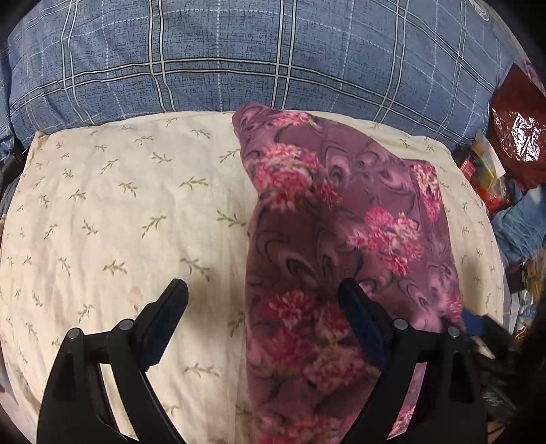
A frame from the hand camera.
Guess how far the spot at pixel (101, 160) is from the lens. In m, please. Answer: The spot at pixel (101, 160) sits about 0.190 metres away.
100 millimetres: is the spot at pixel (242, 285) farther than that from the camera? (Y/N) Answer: Y.
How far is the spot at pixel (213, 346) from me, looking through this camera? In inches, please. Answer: 5.5 inches.
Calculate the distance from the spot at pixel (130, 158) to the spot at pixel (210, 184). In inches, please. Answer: Around 4.3 inches, point to point.
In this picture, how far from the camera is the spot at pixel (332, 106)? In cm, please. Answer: Maybe 24.4 centimetres.
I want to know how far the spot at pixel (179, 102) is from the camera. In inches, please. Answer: I'd say 9.1 inches.
